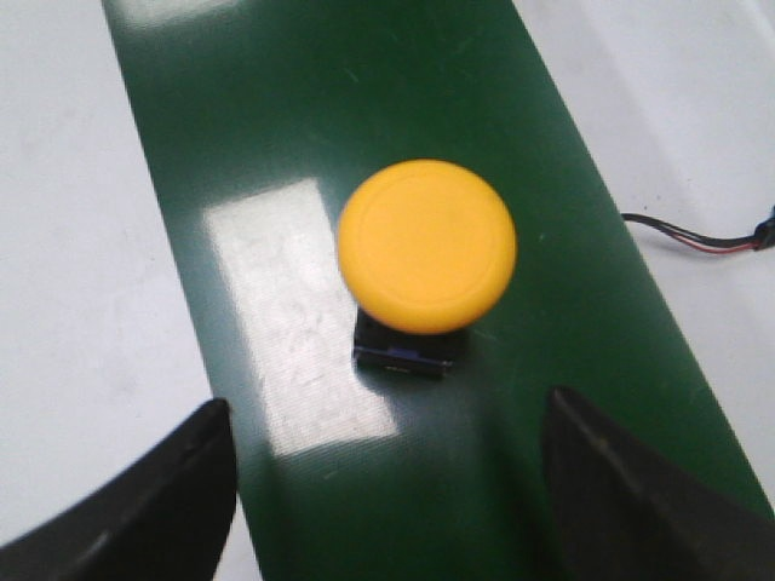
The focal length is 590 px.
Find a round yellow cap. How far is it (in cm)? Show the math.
Pixel: (426, 230)
Edges: (338, 246), (516, 246)
Size in pixels = 516 - 338 = 178 px
Real size ≈ 3.8 cm
Distance = focal length · real size / size in pixels = 590 · 3.8 / 178 = 12.6 cm
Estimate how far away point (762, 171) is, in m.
0.29
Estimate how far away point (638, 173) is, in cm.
28.8
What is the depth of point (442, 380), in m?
0.19
